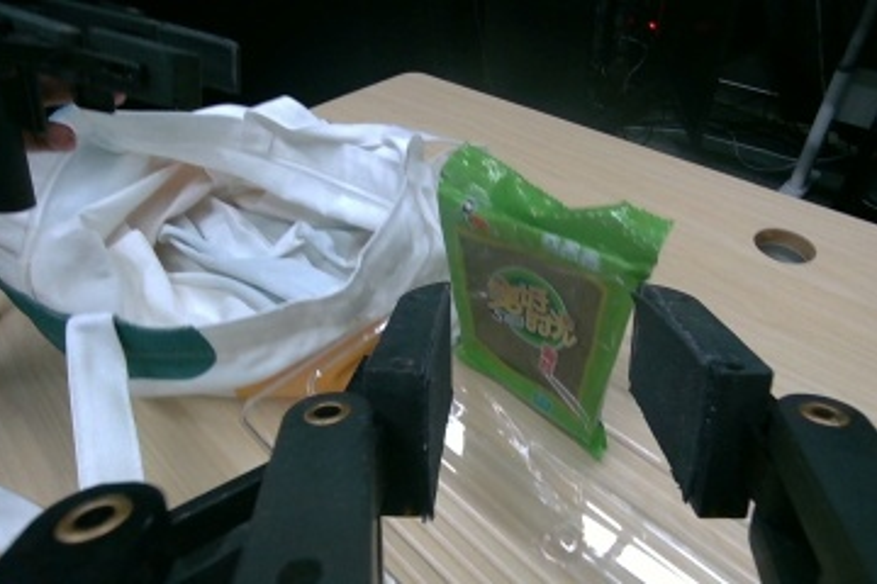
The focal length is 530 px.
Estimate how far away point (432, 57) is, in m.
1.594
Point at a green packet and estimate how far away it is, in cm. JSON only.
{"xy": [551, 261], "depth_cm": 23.4}
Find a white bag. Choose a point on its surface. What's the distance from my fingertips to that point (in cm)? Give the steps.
Where the fingertips would meet: at (540, 322), depth ~ 11.2 cm
White bag: at (227, 234), depth ~ 43.4 cm
Forward = object depth - fingertip depth = 43.4 - 11.2 = 32.2 cm
Right of the fingertips ~ -23.1 cm
Down from the fingertips ~ -5.3 cm
Total distance = sqrt(forward**2 + right**2 + down**2) = sqrt(32.2**2 + (-23.1)**2 + (-5.3)**2) = 40.0 cm
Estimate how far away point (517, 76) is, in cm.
163.8
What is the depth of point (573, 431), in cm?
29.0
